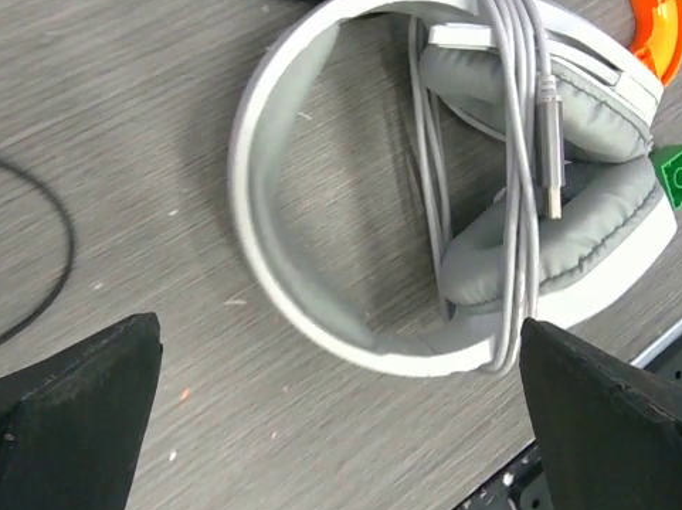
- Which side of the white headset at (610, 235) do I nudge, left or right, so it ends up closer to the middle of the image?
- Right
- If this image were displayed normally, would the white headset at (610, 235) show up on the left or right half?
- Right
- With 12 o'clock as straight ahead, which is closer to the direction of the ear cup at (613, 191) for a viewer in front of the camera looking back at it: 9 o'clock or 3 o'clock?
- 9 o'clock
